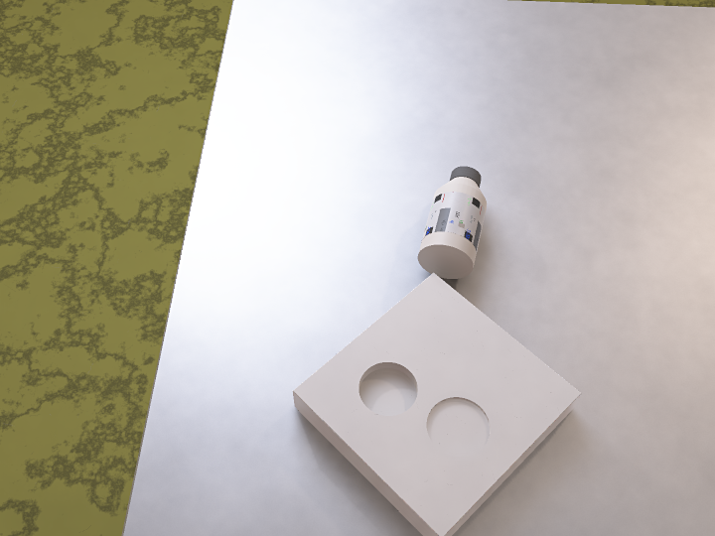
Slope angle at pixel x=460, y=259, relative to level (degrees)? Around 90°
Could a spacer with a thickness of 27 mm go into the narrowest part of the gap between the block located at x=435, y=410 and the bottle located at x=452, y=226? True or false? False
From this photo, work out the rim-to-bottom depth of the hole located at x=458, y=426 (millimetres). Around 3 mm
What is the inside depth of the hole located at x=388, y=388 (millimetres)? Around 11 mm
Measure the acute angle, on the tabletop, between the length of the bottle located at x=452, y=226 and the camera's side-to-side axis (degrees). Around 75°
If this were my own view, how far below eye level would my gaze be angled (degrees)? Around 56°
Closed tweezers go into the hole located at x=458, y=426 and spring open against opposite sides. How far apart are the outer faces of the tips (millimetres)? Around 50 mm
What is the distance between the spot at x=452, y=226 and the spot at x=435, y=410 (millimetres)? Around 171 mm
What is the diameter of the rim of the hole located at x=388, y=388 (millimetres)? Around 48 mm
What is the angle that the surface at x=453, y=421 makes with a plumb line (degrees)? Around 90°
